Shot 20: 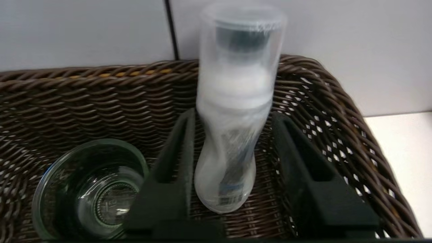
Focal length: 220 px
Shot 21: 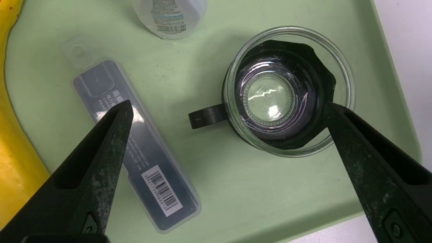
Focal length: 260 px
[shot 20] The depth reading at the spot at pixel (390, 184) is 116 mm.
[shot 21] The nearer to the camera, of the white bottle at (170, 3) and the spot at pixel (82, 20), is the white bottle at (170, 3).
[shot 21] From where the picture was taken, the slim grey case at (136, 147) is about 175 mm away.
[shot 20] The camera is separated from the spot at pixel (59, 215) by 151 mm.
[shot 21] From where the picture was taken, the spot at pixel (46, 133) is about 183 mm away.
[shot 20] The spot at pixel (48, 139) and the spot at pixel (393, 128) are 360 mm apart.
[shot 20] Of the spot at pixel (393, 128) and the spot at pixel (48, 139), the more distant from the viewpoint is the spot at pixel (393, 128).
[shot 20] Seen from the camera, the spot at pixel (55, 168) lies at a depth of 155 mm.
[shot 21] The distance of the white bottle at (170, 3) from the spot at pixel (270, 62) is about 81 mm.
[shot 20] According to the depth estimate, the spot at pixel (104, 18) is 128 mm from the camera.
